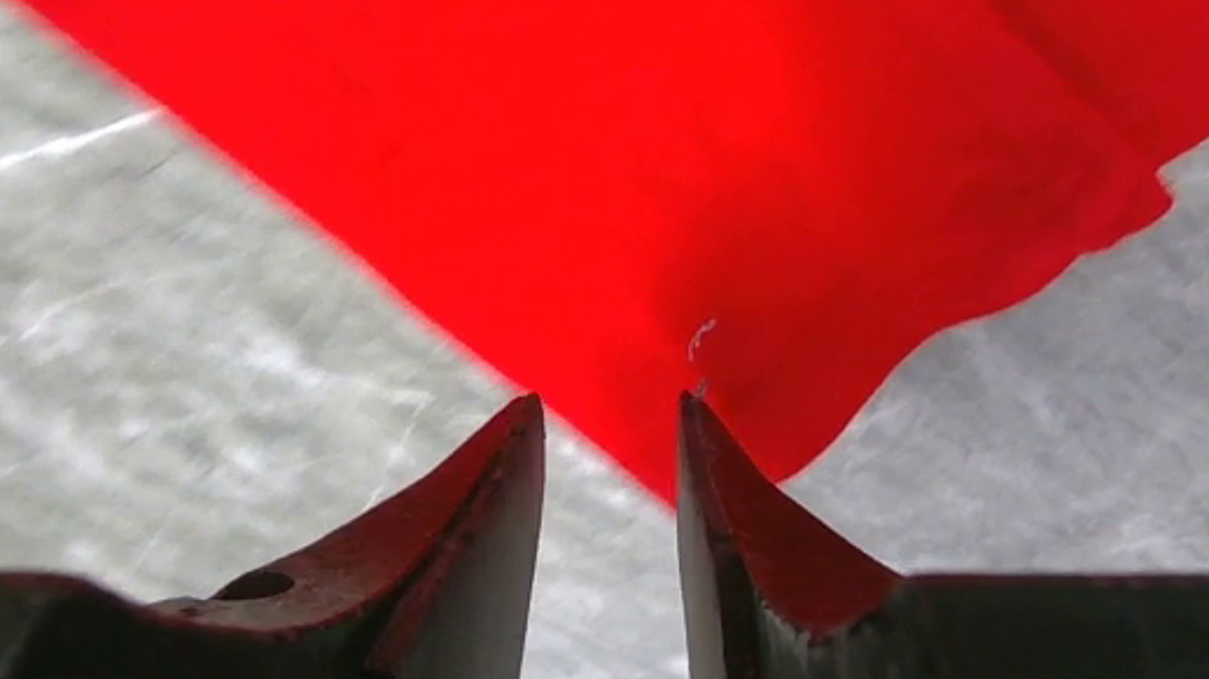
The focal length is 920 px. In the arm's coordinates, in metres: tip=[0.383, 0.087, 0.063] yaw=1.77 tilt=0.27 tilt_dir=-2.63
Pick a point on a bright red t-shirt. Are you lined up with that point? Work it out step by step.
Bright red t-shirt: at (577, 33)
Spot straight below the gripper: (634, 264)
Gap right in the picture ≈ -0.010 m
Gap up in the picture ≈ 0.047 m
Picture right, in the arm's axes = (cos(yaw), sin(yaw)) = (cos(1.77), sin(1.77)) = (-0.198, 0.980)
Picture up, in the arm's axes = (-sin(yaw), cos(yaw)) = (-0.980, -0.198)
Move = gap right × picture right + gap up × picture up = -0.010 × (-0.198, 0.980) + 0.047 × (-0.980, -0.198) = (-0.044, -0.019) m
New position = tip + move = (0.383, 0.087) + (-0.044, -0.019) = (0.339, 0.068) m
Length of the move = √((-0.044)² + (-0.019)²) = 0.048 m
Lined up (within 0.02 m)? 0.048 ≥ 0.02, so no
